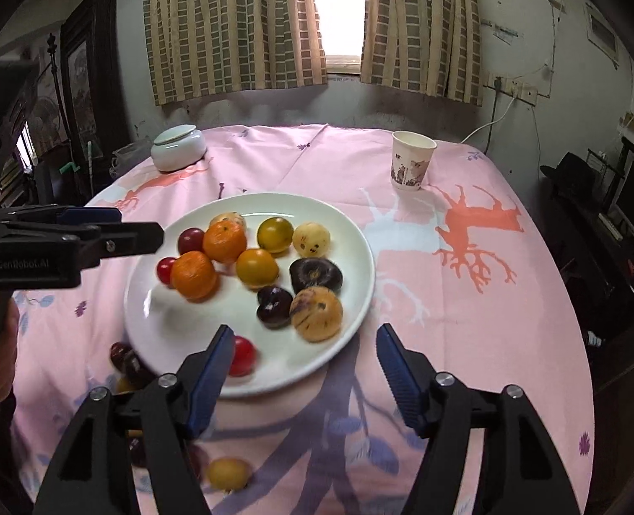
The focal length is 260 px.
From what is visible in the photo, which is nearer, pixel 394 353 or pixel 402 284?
pixel 394 353

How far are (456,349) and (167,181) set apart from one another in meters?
0.578

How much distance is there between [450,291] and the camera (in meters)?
0.239

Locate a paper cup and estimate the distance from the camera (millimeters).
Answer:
[411,165], 360 millimeters

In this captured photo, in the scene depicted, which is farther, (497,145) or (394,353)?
(497,145)

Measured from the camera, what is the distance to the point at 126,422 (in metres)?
0.053

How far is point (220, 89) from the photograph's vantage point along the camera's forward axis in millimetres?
979

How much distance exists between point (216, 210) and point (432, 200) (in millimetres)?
314

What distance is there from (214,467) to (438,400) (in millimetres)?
152

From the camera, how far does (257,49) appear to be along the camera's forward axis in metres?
0.723

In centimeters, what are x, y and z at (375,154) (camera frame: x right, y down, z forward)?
(12.1, -21.0, 49.0)

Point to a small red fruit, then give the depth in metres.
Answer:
[243, 356], 0.172 metres

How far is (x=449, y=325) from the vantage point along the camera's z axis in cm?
21.0

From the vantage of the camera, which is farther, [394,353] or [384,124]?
[384,124]

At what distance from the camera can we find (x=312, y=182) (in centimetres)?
41.8

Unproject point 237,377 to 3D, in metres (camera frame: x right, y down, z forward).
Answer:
(-0.061, 0.094, 0.180)

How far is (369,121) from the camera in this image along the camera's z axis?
995mm

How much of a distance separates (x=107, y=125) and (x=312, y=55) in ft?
4.394

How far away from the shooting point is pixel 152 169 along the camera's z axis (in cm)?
53.0
